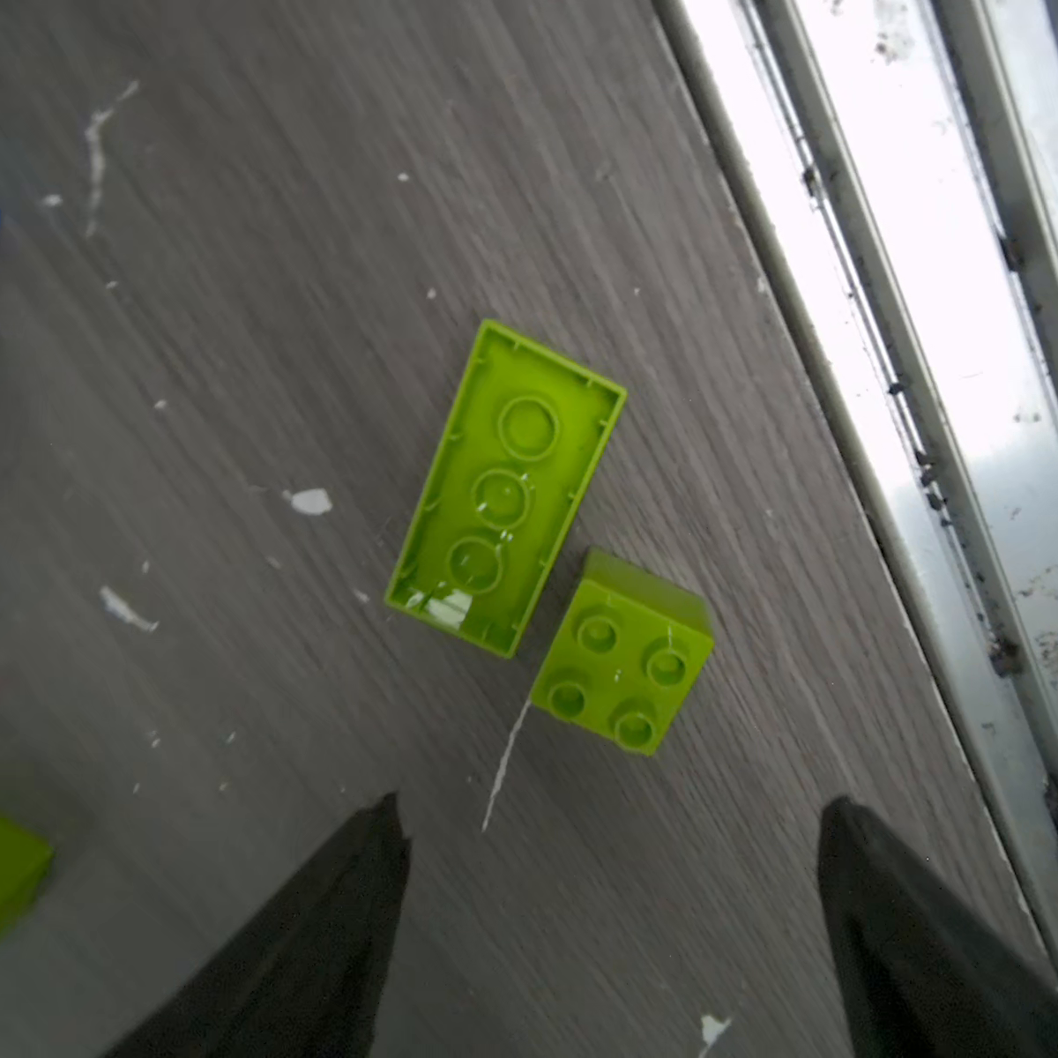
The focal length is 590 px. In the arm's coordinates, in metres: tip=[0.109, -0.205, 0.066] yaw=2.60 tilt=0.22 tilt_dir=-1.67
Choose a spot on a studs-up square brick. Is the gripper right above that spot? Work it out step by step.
Studs-up square brick: pixel (622, 651)
Spot straight below the gripper: (615, 706)
Error right in the picture ~ 0.001 m
Error up in the picture ~ 0.012 m
Picture right, in the arm's axes = (cos(yaw), sin(yaw)) = (cos(2.60), sin(2.60)) = (-0.857, 0.516)
Picture up, in the arm's axes = (-sin(yaw), cos(yaw)) = (-0.516, -0.857)
Move = error right * picture right + error up * picture up = 0.001 * (-0.857, 0.516) + 0.012 * (-0.516, -0.857) = (-0.007, -0.010) m
Goal = tip + move = (0.109, -0.205) + (-0.007, -0.010) = (0.102, -0.215) m
Length of the move = sqrt((-0.007)**2 + (-0.010)**2) = 0.012 m
Lined up (within 0.02 m)? 0.012 < 0.02, so yes
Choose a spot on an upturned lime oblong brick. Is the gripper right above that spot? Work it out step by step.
Upturned lime oblong brick: pixel (505, 488)
Spot straight below the gripper: (615, 706)
Error right in the picture ~ -0.025 m
Error up in the picture ~ 0.043 m
Picture right, in the arm's axes = (cos(yaw), sin(yaw)) = (cos(2.60), sin(2.60)) = (-0.857, 0.516)
Picture up, in the arm's axes = (-sin(yaw), cos(yaw)) = (-0.516, -0.857)
Move = error right * picture right + error up * picture up = -0.025 * (-0.857, 0.516) + 0.043 * (-0.516, -0.857) = (-0.001, -0.050) m
Goal = tip + move = (0.109, -0.205) + (-0.001, -0.050) = (0.108, -0.255) m
Length of the move = sqrt((-0.001)**2 + (-0.050)**2) = 0.050 m
Lined up (within 0.02 m)? 0.050 >= 0.02, so no
